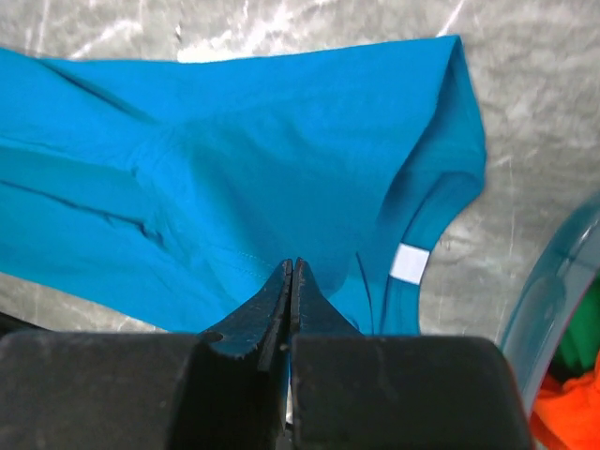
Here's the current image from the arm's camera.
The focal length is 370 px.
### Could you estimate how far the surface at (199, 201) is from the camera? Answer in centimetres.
around 26.0 centimetres

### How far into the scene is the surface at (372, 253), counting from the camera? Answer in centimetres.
around 27.4 centimetres

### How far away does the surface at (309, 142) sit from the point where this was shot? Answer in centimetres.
around 25.5 centimetres

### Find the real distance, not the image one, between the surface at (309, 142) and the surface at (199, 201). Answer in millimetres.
around 88 millimetres

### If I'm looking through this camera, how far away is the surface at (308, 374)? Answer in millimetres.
around 31 millimetres

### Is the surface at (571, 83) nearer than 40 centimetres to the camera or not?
yep

